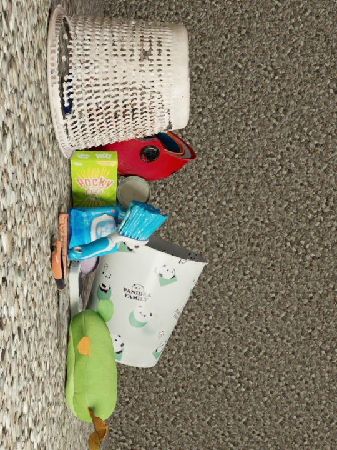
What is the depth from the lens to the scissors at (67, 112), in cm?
101.5
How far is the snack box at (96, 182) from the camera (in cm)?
108.2
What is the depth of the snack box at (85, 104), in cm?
126.4
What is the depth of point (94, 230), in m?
1.025
